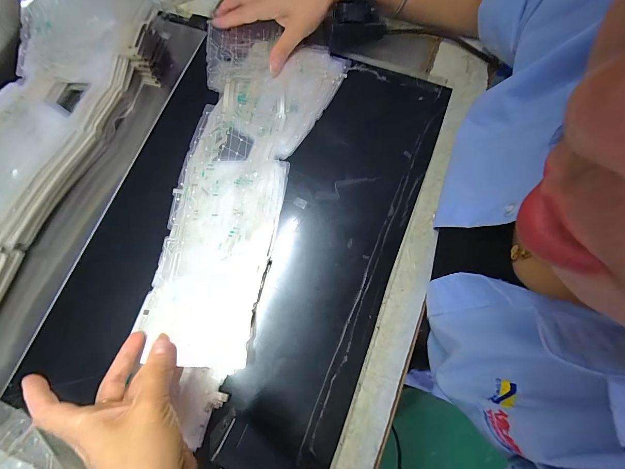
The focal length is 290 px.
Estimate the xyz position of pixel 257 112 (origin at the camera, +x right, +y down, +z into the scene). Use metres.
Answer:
(-0.066, -0.146, 0.350)

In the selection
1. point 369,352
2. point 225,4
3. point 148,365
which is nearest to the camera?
point 148,365

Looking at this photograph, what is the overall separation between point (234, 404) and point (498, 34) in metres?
0.44

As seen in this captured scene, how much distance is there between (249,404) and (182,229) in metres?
0.19

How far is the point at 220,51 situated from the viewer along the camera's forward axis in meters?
0.38

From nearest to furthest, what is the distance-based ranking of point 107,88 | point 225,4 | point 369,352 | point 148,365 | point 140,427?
point 140,427 < point 148,365 < point 369,352 < point 107,88 < point 225,4

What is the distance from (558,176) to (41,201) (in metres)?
0.42

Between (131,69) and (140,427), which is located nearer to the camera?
(140,427)

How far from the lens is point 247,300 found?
290 mm

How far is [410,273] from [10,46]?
514mm

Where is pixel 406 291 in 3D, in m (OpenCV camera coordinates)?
(0.095, 0.058, 0.296)

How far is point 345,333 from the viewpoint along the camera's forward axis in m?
0.29

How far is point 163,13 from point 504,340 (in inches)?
21.27

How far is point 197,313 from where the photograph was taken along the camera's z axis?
282 millimetres

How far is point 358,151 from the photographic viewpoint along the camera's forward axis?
0.34m

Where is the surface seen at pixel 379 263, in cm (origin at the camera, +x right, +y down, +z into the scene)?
(6.9, 3.0, 30.4)

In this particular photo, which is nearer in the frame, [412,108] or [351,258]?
[351,258]

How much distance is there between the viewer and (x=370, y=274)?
30.1 centimetres

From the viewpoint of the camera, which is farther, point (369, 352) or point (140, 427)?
point (369, 352)

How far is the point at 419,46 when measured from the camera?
1.221 feet

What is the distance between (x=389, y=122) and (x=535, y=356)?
271mm

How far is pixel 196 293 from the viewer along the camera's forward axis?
11.39 inches

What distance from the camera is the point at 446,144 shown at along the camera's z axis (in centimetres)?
34.1
